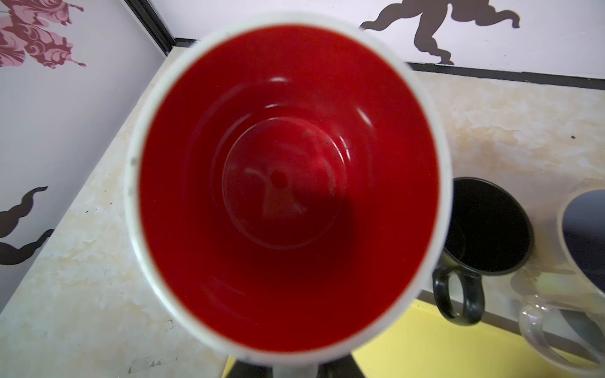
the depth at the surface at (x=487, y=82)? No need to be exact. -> approx. 342 mm
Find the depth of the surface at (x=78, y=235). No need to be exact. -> approx. 365 mm
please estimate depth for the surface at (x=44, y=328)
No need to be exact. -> approx. 315 mm
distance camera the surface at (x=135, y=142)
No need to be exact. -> approx. 58 mm
